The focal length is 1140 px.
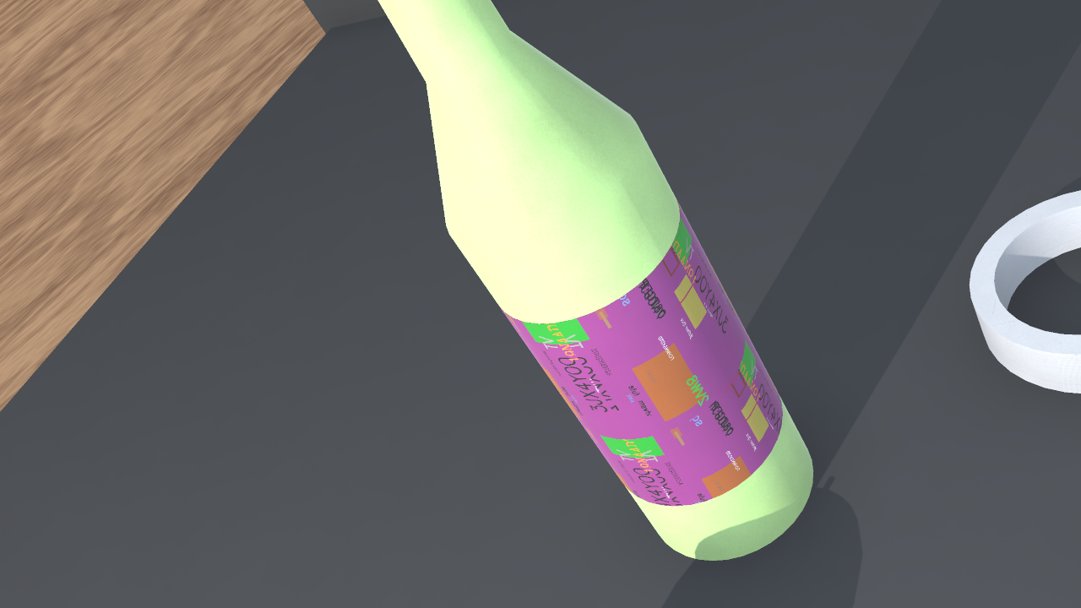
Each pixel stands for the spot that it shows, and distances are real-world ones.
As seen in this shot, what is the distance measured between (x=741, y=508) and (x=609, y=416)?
0.075 m

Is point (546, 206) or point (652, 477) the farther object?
point (652, 477)

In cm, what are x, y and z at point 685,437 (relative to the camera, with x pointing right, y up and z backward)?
(5.5, -5.1, -43.1)

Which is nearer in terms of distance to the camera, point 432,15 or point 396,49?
point 432,15

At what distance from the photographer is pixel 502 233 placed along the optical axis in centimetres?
37.3

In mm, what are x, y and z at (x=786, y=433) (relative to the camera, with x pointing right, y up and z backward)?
(101, -53, -467)

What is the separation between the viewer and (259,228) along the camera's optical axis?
921 mm

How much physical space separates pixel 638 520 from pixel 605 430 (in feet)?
0.315

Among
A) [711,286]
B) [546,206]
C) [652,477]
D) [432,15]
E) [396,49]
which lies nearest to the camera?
[432,15]

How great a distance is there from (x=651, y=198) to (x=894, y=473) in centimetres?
17.3

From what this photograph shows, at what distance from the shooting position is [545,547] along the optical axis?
0.532m

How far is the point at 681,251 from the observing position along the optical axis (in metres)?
0.401

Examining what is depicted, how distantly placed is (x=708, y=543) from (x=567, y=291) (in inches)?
5.89

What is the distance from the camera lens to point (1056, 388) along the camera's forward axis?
46.1cm

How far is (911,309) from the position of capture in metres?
0.529

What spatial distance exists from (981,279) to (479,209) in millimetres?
241

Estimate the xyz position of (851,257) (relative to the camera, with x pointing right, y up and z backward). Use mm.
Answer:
(157, 24, -573)

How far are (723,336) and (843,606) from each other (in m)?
0.116

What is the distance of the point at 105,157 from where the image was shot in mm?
2389

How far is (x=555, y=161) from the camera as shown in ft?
1.195

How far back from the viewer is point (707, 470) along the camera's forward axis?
44.3 cm

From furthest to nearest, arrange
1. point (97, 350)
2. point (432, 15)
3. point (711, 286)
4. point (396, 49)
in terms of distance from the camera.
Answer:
1. point (396, 49)
2. point (97, 350)
3. point (711, 286)
4. point (432, 15)

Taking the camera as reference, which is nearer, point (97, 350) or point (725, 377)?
point (725, 377)
